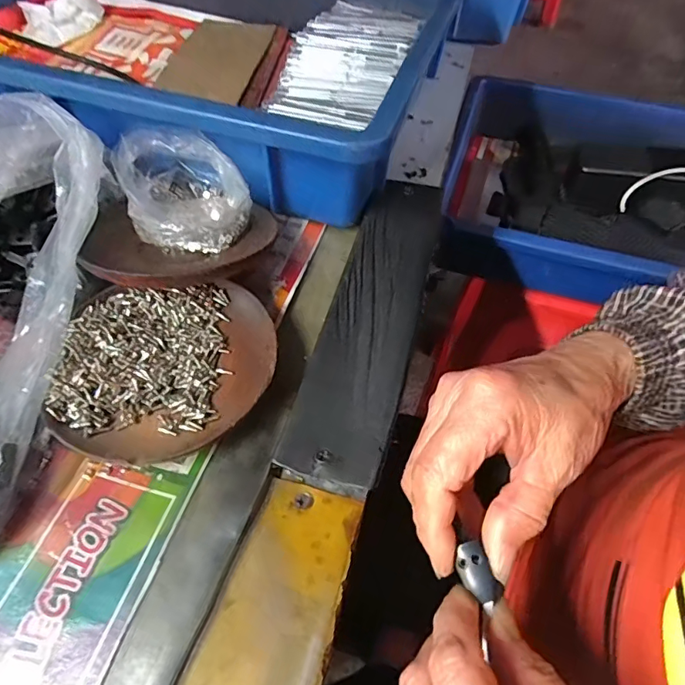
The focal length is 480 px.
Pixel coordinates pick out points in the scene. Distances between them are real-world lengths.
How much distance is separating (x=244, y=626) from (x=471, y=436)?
0.387ft

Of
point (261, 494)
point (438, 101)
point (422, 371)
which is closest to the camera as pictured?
point (261, 494)

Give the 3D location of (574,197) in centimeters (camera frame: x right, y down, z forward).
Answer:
(28.0, -17.6, 58.3)

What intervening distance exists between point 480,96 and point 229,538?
600 mm

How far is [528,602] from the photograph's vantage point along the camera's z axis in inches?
10.47

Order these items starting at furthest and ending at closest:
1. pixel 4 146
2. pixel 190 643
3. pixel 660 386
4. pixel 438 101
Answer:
1. pixel 438 101
2. pixel 4 146
3. pixel 660 386
4. pixel 190 643

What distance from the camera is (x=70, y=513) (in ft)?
0.710

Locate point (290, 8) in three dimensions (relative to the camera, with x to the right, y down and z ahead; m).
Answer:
(-0.054, -0.349, 0.504)

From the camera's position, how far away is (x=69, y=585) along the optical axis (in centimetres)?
19.9

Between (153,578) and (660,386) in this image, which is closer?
(153,578)

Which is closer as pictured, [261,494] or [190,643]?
[190,643]

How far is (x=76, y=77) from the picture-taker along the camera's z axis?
0.288 meters

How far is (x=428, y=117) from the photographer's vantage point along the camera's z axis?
1.387ft

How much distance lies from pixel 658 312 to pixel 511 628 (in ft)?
0.585

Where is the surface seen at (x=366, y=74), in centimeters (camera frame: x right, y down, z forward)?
(1.8, -20.9, 37.6)

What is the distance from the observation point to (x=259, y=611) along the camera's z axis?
195mm

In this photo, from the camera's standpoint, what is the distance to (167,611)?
0.192 meters

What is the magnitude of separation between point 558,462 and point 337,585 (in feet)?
0.348

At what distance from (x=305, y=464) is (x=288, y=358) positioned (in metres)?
0.065

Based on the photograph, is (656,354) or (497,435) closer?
(497,435)

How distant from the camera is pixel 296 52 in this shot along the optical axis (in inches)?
15.06

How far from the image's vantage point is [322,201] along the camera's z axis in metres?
0.320

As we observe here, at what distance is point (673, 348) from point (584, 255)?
7.61 inches
